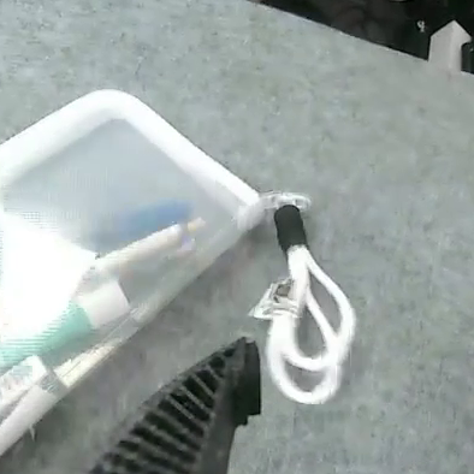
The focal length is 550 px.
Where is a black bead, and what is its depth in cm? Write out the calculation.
Position in the image: (289, 224)
Endpoints: (284, 206), (294, 246)
Span in pixels = sqrt((294 - 284)**2 + (246 - 206)**2) = 41 px
Real span ~ 2.8 cm
Distance from the camera = focal length * real span / span in pixels = 550 * 2.8 / 41 = 37.6 cm
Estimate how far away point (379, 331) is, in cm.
33.8
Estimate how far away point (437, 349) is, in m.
0.341
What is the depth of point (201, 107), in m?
0.369
